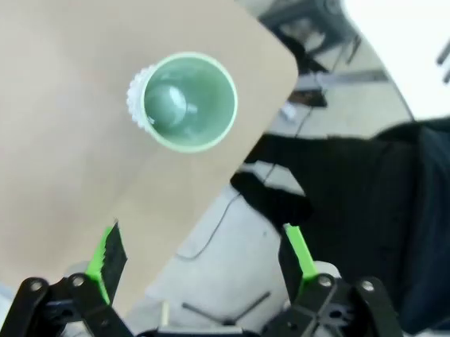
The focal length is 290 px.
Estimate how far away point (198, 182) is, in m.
0.429
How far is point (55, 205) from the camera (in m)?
0.381
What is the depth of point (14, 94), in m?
0.343
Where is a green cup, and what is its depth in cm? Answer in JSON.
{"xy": [189, 100], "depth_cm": 39.4}
